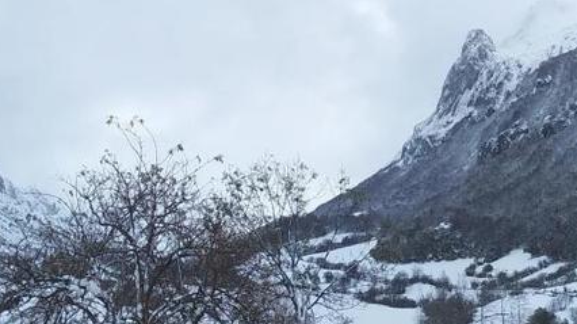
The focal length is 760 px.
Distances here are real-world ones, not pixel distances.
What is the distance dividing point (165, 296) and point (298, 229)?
20.5m

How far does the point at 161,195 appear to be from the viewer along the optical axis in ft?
30.6

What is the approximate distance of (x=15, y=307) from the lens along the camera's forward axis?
31.4ft

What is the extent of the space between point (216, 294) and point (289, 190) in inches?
790

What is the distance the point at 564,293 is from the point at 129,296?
60888 mm

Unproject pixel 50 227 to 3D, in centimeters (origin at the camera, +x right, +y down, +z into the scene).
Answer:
(-280, 80, 947)

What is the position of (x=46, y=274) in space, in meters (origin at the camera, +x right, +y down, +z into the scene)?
(-2.74, 1.31, 9.08)

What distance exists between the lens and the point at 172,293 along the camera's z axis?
938cm

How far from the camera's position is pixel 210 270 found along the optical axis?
8973 millimetres

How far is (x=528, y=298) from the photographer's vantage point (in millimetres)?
67661

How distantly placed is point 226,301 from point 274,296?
91cm

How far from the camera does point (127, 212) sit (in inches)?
368

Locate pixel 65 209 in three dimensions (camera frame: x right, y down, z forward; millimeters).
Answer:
(-2822, 631, 10193)

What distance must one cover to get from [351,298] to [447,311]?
10.8 meters

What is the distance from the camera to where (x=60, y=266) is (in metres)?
9.11

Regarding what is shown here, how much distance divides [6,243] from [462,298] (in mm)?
67958

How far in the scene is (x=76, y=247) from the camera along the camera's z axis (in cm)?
939

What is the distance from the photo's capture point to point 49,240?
31.4 feet
